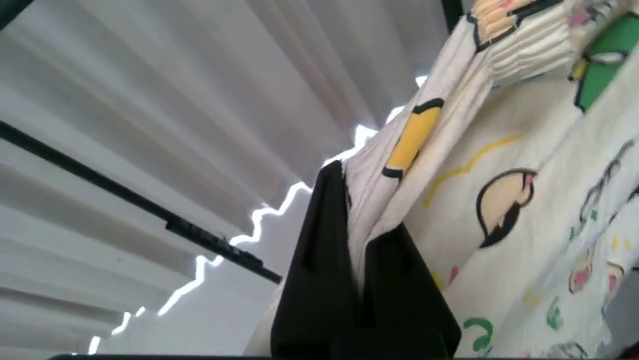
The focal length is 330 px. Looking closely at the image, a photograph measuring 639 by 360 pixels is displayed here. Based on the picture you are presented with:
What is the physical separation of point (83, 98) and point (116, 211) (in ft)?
1.365

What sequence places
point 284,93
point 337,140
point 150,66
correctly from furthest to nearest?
1. point 337,140
2. point 284,93
3. point 150,66

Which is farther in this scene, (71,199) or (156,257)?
(156,257)

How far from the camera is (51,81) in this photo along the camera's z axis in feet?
2.609

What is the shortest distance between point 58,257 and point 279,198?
0.815m

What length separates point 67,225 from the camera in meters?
1.055

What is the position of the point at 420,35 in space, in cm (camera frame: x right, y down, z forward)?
(39.0, -54.0, 119.1)

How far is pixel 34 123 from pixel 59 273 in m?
0.613

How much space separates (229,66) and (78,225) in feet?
2.391

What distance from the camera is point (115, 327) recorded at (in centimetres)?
149.6

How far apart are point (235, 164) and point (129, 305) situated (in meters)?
0.846

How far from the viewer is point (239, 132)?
1.125 metres

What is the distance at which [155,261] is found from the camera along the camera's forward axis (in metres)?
1.332

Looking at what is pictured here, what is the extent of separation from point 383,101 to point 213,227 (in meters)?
0.878

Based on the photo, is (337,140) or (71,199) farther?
(337,140)

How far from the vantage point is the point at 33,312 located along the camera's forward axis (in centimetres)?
122.9

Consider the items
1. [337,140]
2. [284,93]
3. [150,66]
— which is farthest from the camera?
[337,140]

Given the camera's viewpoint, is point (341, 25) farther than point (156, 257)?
No

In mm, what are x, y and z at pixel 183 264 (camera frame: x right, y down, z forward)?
(-577, 360, 1418)

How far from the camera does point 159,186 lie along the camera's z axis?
1.121 metres

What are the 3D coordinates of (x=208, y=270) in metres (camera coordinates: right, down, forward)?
(-0.475, 0.392, 1.439)

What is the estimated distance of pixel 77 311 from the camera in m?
1.323

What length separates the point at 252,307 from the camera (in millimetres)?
1273
